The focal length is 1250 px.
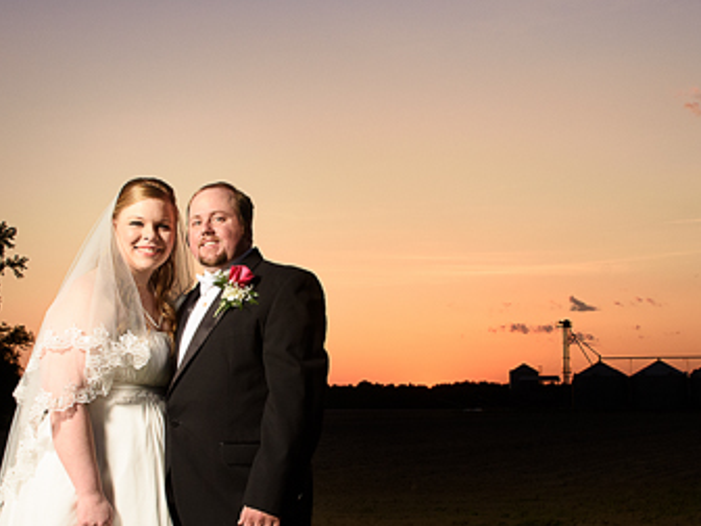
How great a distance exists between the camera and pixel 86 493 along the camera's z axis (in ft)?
14.6

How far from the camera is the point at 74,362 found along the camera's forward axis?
448cm

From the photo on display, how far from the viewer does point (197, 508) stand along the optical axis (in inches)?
180

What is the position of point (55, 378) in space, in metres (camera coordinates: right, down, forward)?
(-1.06, 0.42, 4.45)

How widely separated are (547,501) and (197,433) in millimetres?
13926

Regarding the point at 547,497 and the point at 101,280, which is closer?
the point at 101,280

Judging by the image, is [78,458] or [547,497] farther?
[547,497]

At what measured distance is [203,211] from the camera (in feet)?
15.3

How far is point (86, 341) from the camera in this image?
453 cm

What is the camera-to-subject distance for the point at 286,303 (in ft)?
14.8

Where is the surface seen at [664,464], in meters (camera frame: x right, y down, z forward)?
(6.29, 4.06, 25.15)

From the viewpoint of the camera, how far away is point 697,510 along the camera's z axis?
1647cm

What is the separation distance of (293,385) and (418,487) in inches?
655

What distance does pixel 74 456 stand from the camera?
443 centimetres

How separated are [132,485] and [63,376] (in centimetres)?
48

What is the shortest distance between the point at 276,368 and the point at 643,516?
40.7 ft

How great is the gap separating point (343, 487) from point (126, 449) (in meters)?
16.6

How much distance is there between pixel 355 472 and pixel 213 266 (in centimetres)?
1998

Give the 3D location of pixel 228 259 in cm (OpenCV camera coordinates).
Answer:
(-46, -1, 468)

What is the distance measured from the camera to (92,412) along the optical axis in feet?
15.1
